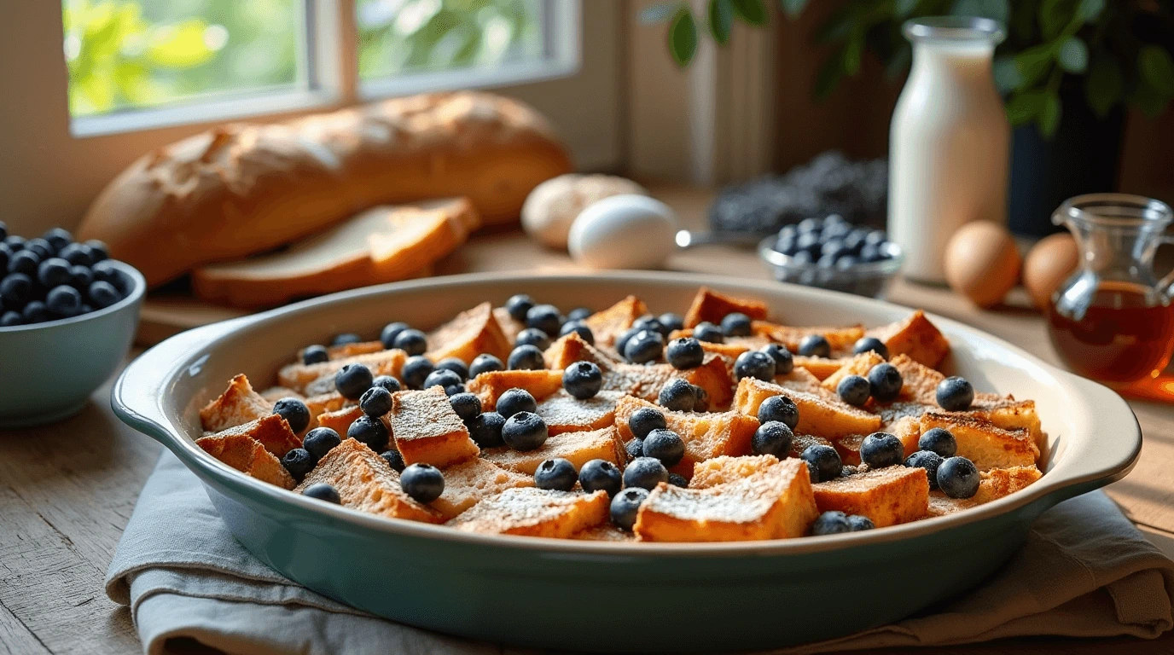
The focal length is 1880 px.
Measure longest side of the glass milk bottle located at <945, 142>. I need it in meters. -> 0.171 meters.
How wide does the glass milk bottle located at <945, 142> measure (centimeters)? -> 7.8 centimeters.
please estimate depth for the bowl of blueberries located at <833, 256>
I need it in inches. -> 46.7 inches.
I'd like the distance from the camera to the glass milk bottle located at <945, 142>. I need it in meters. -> 1.209 meters.
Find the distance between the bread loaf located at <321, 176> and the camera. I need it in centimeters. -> 123.0 centimeters.
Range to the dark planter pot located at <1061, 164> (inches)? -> 52.6 inches.
